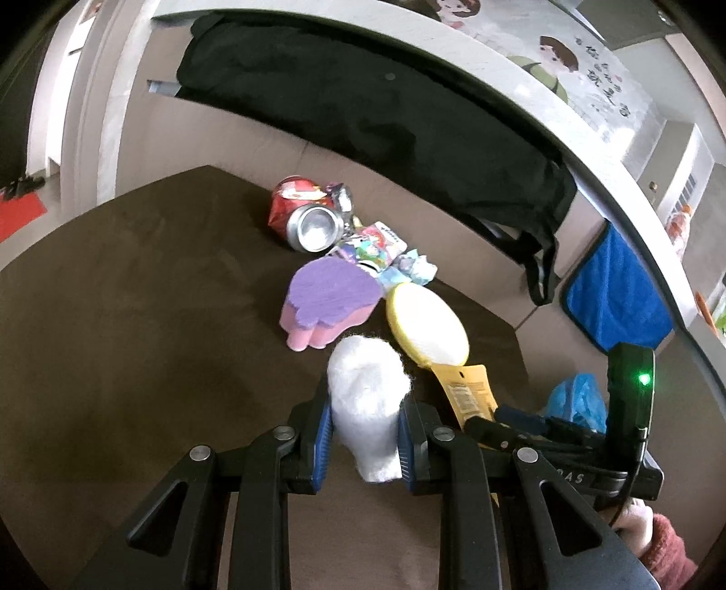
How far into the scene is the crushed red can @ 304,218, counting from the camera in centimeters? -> About 27.8 cm.
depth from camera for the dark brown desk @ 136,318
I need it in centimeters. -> The dark brown desk @ 136,318 sits about 15.1 cm away.
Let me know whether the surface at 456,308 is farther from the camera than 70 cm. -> No
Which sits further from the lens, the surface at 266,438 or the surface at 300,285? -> My answer is the surface at 300,285.
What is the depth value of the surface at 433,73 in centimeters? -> Maybe 25.6 cm.
